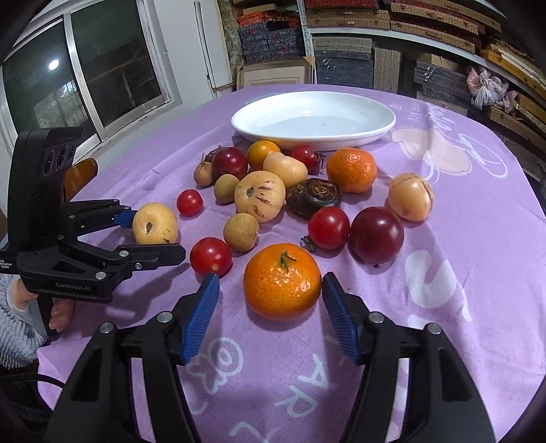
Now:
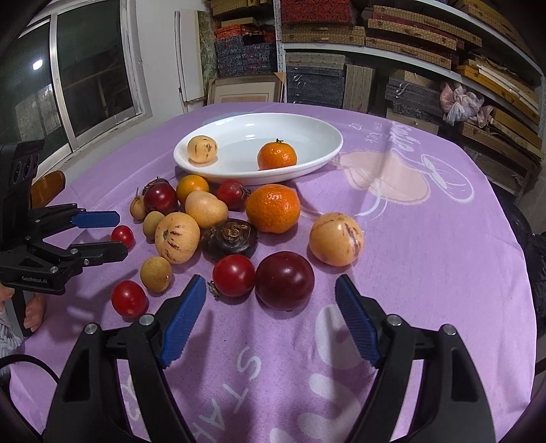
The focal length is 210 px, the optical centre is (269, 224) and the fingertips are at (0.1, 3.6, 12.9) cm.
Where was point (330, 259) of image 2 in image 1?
[410, 214]
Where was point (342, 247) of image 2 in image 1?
[421, 201]
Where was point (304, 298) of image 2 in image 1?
[397, 247]
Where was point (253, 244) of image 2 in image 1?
[339, 201]
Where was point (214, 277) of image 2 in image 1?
[310, 230]
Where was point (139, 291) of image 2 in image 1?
[225, 248]
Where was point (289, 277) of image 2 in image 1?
[386, 226]
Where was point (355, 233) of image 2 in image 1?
[429, 190]
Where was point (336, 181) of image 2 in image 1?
[394, 151]
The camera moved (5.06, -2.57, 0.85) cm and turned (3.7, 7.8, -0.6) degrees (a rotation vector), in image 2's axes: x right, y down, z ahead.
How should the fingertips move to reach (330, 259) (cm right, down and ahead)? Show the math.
Match in image 1: (410, 214)
Lens distortion: too large to triangulate
Estimated depth ≈ 15.7 cm
Right of the camera ≈ 4.7 cm
Down from the camera ≈ 2.8 cm
Offset = (right, down, depth) - fingertips = (4.7, 2.8, 15.7) - (0.1, 3.6, 12.9) = (4.6, -0.8, 2.8) cm
If I closed now, would that point be between the fingertips? no
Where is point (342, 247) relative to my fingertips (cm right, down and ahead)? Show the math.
Match in image 1: (421, 201)
Lens distortion: too large to triangulate
Estimated depth ≈ 15.0 cm
Right of the camera ≈ 5.4 cm
Down from the camera ≈ 1.8 cm
Offset = (right, down, depth) - fingertips = (5.4, 1.8, 15.0) - (0.1, 3.6, 12.9) = (5.3, -1.8, 2.1) cm
If I closed now, would that point be between the fingertips? no
